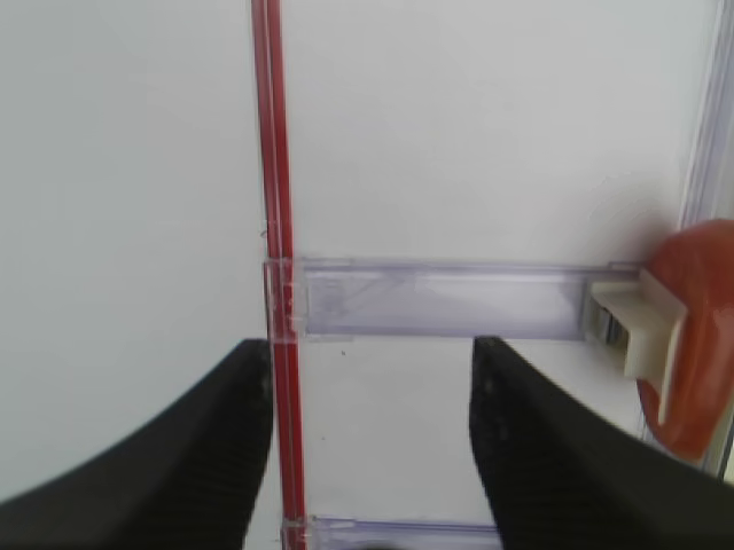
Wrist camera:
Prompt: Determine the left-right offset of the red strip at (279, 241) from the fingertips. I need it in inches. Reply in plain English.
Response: The off-center distance of the red strip at (279, 241) from the gripper centerline is 1.5 in left.

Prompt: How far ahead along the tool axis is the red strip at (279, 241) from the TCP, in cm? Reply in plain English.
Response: The forward distance from the fingertips along the gripper's pointing direction to the red strip at (279, 241) is 11.8 cm.

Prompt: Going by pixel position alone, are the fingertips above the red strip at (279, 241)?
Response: No.

